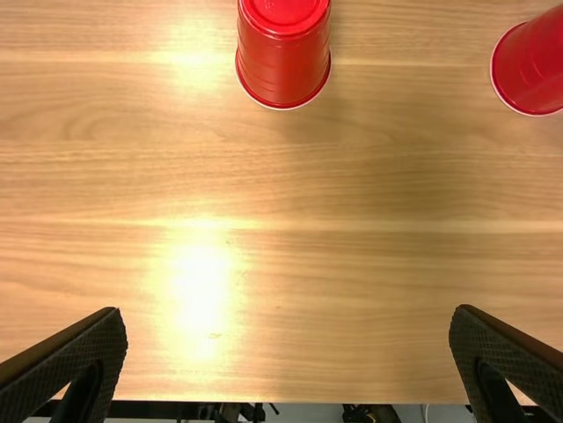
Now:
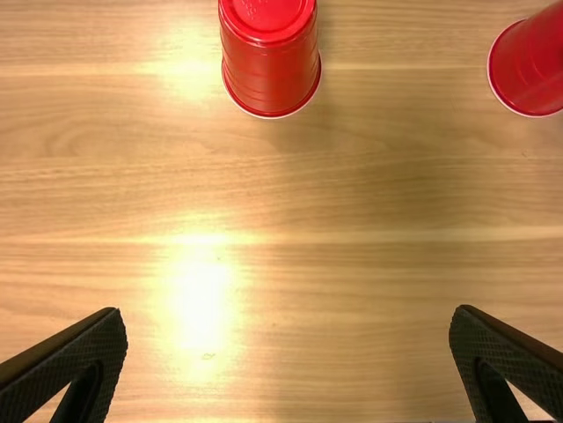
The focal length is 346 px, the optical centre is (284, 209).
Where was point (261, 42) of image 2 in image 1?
[277, 35]
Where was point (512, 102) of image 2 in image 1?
[513, 101]
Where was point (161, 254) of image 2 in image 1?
[172, 236]
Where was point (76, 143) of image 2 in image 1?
[93, 127]
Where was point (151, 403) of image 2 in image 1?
[159, 378]
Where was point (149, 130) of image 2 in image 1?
[164, 117]
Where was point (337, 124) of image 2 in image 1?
[344, 117]
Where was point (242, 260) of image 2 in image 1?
[249, 244]
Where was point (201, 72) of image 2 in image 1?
[215, 63]
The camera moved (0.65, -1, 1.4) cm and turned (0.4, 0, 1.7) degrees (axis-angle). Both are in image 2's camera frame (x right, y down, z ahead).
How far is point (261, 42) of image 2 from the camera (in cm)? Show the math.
In image 1: (277, 35)
Lens distortion: small
Corrected for the turn = (277, 35) rotated by (-0.4, 0, -1.7) degrees = (272, 38)
Shift in x = 272 − 261 = 11 px
Pixels from centre = 272 − 284 = -12 px
Depth = (focal length × move right − pixels from centre × move ahead) / shift = (346 × 0.65 − (-12) × 1.4) / 11 = (224.9 − (-16.8)) / 11 = 241.7 / 11 = 22.0 cm
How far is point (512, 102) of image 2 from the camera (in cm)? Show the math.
In image 1: (513, 101)
Lens distortion: small
Corrected for the turn = (513, 101) rotated by (-0.4, 0, -1.7) degrees = (509, 97)
Shift in y = 97 − 102 = -5 px, too small to triangulate
Estimated depth ≈ 32.5 cm
